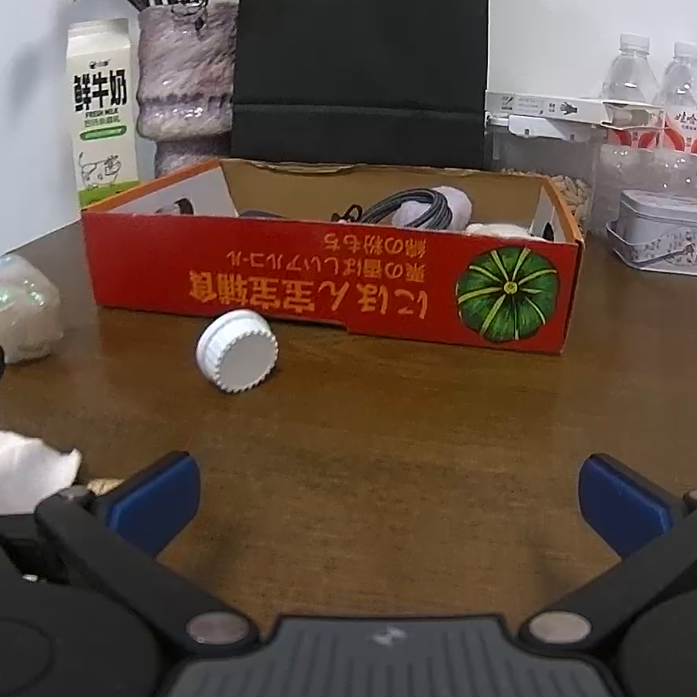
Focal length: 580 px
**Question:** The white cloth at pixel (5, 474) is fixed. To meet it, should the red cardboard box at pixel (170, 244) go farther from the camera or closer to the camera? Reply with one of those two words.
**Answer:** closer

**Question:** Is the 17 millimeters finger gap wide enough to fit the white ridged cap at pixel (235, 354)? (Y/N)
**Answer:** N

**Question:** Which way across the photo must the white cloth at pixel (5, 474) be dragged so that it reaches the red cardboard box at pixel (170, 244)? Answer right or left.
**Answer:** right

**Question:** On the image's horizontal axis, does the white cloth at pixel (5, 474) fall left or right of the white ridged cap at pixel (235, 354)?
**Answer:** left

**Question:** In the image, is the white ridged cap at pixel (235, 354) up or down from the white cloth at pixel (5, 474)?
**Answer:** up

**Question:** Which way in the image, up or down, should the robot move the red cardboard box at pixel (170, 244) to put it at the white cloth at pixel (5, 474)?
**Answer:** down

